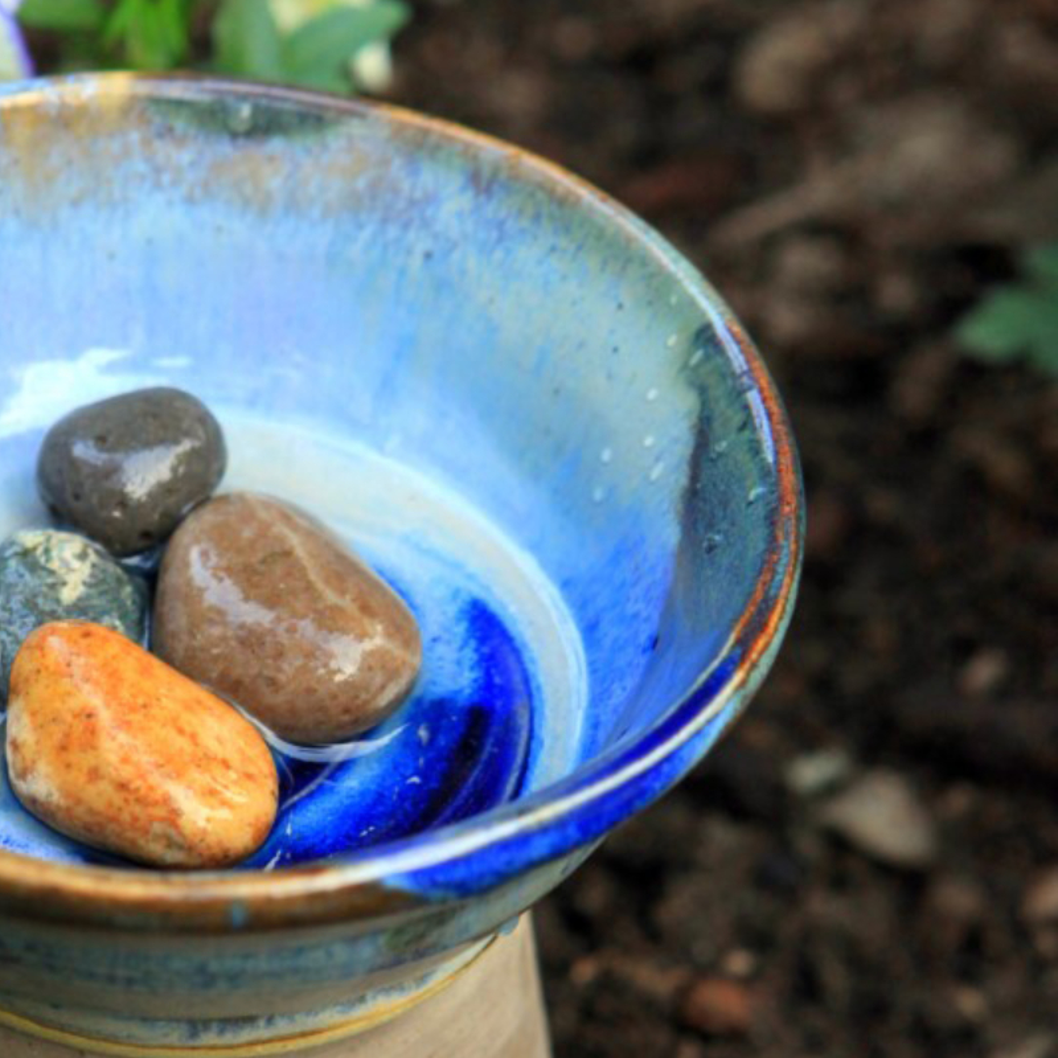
### The dark gray stone located at (131,467) is how far from the brown glazed rim located at (64,882), in centimetres? Answer in a sentence.
It comes to 12.4 cm.

### The surface at (172,286) is how far from the smooth stone located at (132,753), in centimetres? Answer in a sentence.
It comes to 12.2 cm.

### The surface at (423,386) is how far from the surface at (212,97), in centimetres? Answer in a sentence.
It comes to 6.6 cm.

